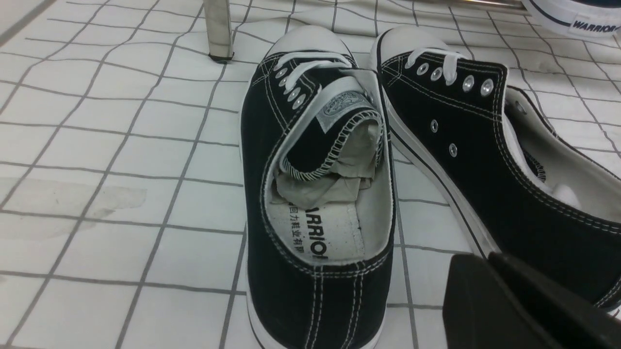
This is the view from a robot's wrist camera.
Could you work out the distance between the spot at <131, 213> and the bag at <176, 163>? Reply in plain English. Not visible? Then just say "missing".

missing

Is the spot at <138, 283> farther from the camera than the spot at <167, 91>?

Nope.

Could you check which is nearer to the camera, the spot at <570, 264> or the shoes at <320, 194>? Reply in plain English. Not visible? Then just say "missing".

The spot at <570, 264>, I think.

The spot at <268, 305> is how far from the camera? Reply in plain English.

About 194 mm from the camera.

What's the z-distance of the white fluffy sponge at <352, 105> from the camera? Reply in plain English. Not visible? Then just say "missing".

missing

